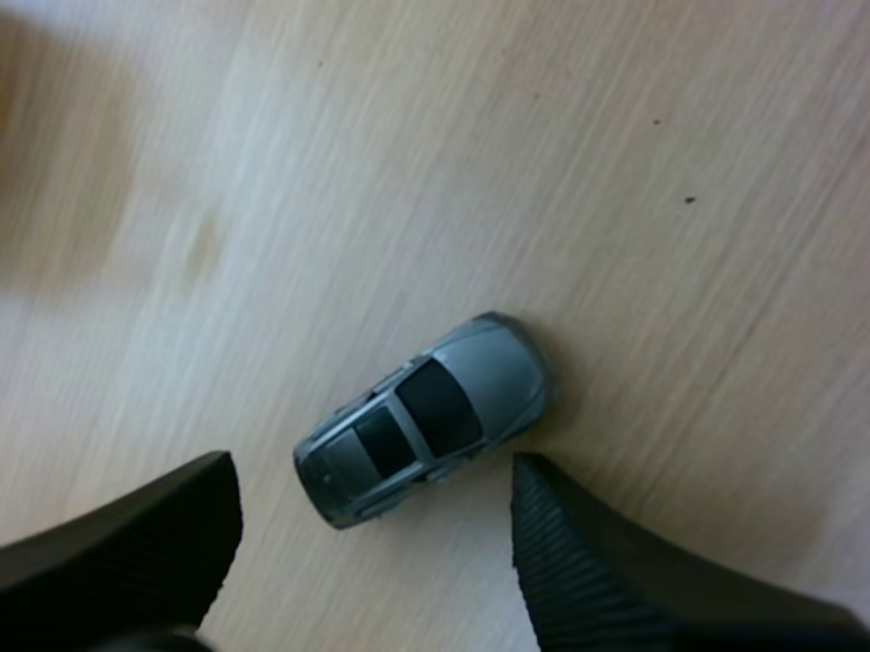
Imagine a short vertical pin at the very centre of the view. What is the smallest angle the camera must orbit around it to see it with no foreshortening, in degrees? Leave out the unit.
70
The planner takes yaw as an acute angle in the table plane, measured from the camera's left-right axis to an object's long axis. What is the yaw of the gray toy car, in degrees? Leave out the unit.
35
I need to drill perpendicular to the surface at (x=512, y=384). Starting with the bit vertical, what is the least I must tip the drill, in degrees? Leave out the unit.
21
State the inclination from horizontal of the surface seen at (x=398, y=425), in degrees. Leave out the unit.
4
